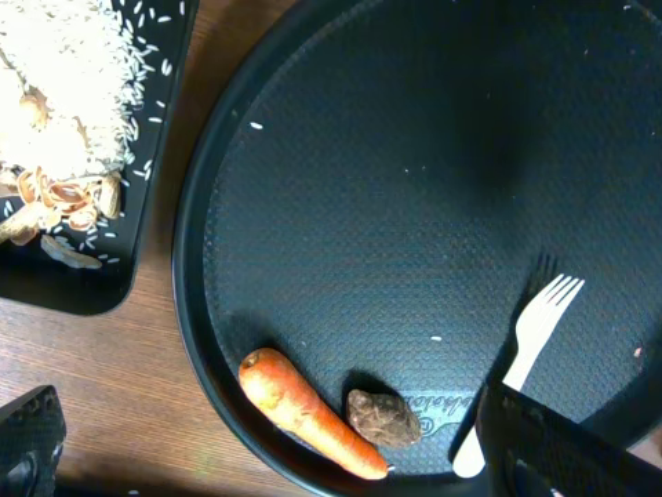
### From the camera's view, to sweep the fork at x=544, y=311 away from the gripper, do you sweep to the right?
Yes.

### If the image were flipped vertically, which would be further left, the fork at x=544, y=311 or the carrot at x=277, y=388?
The carrot.

